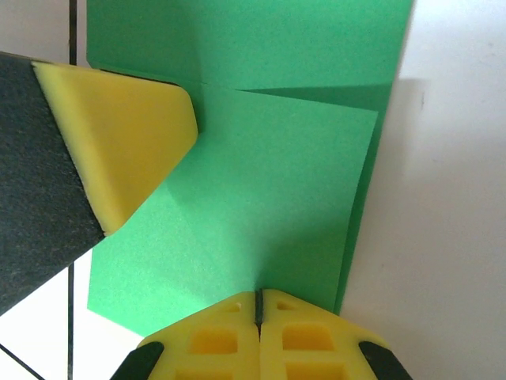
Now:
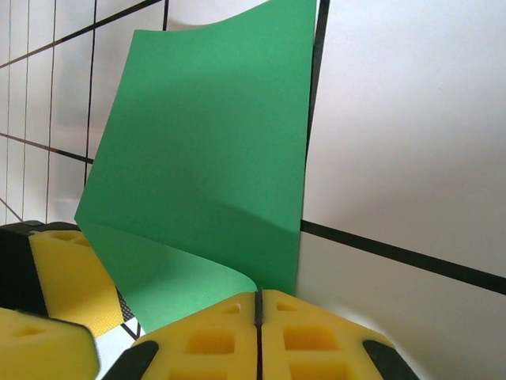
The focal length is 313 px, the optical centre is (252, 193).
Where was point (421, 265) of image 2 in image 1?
moved
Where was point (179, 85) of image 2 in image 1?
out of view
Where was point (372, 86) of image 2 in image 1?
out of view
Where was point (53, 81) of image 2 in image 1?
out of view
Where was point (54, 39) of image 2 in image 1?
out of view
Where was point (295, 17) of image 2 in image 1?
out of view
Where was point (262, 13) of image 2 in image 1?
out of view
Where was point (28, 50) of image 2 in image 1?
out of view
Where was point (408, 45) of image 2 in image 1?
out of view
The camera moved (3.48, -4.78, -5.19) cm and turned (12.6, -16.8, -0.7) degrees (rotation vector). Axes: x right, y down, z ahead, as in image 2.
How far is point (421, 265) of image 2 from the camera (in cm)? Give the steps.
Match in image 1: it moved, so can't triangulate
Depth ~ 8.4 cm
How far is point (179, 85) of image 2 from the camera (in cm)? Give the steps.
Match in image 1: out of view, so can't triangulate
Depth ~ 14.5 cm
